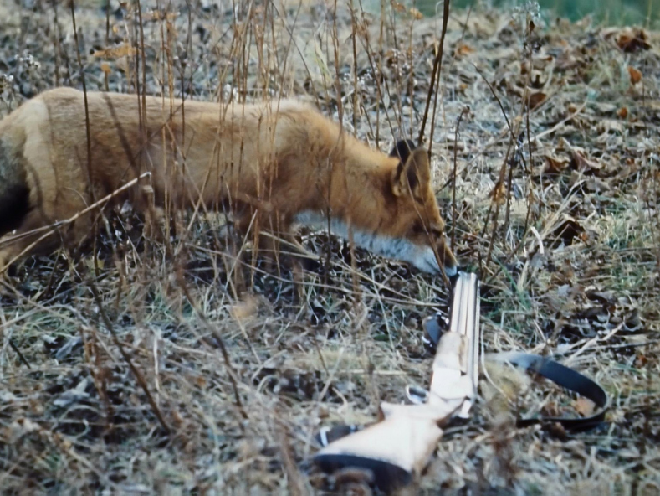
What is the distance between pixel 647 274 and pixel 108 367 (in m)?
3.37

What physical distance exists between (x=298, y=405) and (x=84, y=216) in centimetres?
210

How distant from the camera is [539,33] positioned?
29.9 ft

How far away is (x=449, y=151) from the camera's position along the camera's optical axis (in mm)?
6513

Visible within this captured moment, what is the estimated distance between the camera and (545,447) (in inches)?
125

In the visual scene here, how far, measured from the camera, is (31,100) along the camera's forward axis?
480 cm

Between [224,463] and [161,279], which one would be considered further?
[161,279]

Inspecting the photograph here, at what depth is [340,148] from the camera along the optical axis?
16.4ft

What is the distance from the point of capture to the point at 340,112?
13.7 feet

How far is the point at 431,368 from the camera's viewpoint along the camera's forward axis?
3.70 meters

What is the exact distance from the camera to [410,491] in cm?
249

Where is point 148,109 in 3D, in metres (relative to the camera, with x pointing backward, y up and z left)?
(-4.66, 0.86, 1.13)

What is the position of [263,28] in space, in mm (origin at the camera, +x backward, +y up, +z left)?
(-4044, 1184, 356)

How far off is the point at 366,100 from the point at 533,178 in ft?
5.89

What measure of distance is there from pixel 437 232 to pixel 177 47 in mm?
2101

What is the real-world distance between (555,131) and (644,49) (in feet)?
8.16

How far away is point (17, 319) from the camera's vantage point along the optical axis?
360 centimetres

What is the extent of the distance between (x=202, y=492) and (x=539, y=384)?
181 centimetres

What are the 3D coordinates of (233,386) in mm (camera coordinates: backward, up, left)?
(-3030, -559, 389)

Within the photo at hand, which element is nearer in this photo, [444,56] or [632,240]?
[632,240]

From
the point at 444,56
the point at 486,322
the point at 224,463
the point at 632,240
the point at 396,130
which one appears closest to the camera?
the point at 224,463

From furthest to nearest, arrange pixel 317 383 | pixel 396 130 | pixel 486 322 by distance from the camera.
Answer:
pixel 396 130 > pixel 486 322 > pixel 317 383

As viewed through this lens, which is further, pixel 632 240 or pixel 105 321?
pixel 632 240
